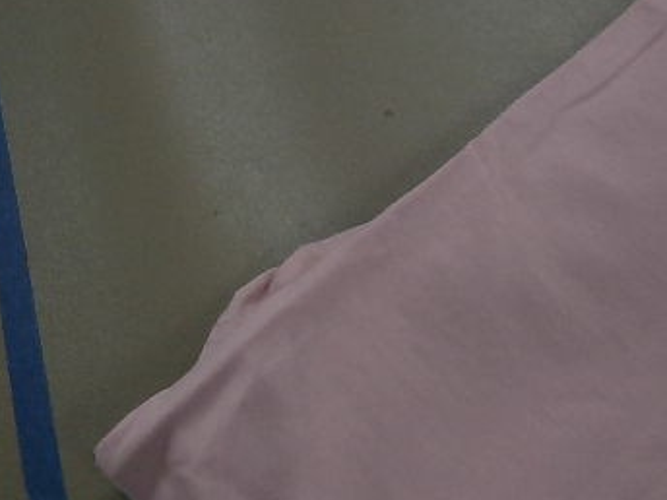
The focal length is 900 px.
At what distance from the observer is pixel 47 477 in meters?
0.240

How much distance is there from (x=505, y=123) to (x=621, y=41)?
0.162 feet

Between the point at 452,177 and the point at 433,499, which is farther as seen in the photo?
the point at 452,177

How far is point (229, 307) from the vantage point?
25.6 centimetres

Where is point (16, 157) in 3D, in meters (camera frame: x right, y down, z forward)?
(-0.098, -0.029, 0.279)

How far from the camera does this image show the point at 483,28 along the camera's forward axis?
11.44 inches

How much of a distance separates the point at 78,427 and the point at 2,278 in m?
0.051

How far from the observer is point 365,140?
0.276 meters

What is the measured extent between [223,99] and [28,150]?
63 mm

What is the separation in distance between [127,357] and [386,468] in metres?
0.077

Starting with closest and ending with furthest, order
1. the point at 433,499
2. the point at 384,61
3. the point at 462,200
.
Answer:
the point at 433,499 → the point at 462,200 → the point at 384,61

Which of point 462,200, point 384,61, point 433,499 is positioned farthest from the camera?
point 384,61

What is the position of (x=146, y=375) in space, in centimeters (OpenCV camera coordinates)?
(-5.1, 3.4, 25.0)

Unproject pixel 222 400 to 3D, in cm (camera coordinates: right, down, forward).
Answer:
(-3.0, 4.0, 24.6)

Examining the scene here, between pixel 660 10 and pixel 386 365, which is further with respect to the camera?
pixel 660 10

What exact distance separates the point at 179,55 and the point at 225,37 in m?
0.016

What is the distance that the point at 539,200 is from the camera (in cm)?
26.5

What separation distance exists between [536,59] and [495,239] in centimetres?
6.5

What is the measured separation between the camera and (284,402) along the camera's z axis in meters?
0.245

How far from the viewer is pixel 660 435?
0.774 feet

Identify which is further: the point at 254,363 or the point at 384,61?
the point at 384,61

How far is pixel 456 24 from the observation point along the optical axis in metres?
0.292

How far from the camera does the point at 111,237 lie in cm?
26.7
